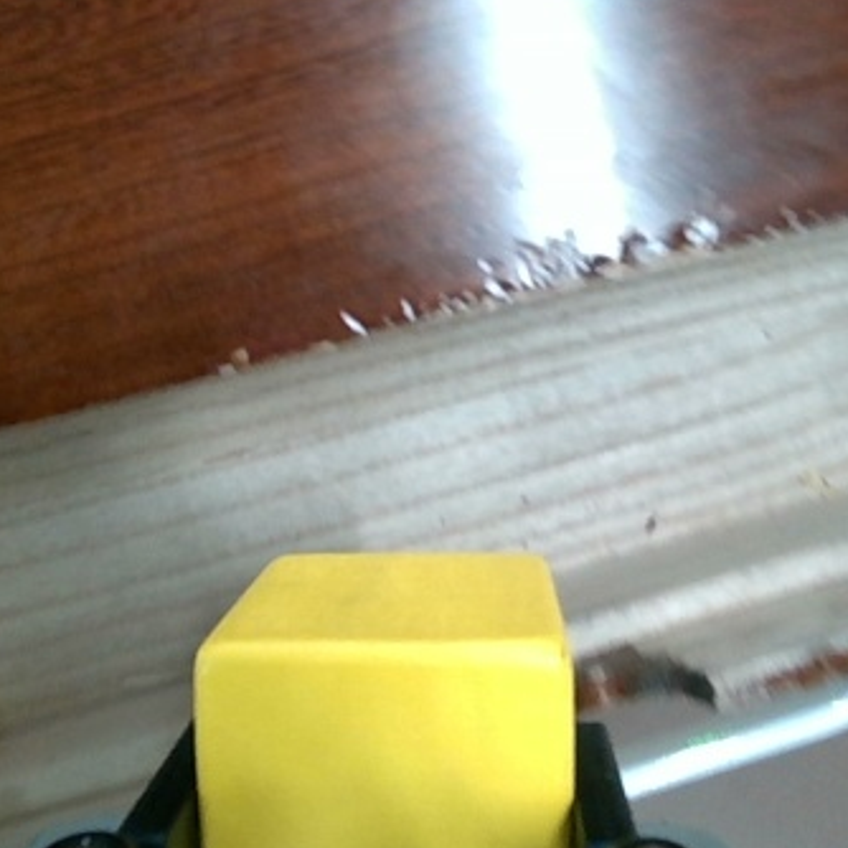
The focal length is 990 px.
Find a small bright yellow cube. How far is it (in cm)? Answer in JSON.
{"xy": [382, 780], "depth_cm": 13.8}
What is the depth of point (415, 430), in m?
0.272
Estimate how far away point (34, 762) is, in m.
0.240
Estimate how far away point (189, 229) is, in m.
0.176
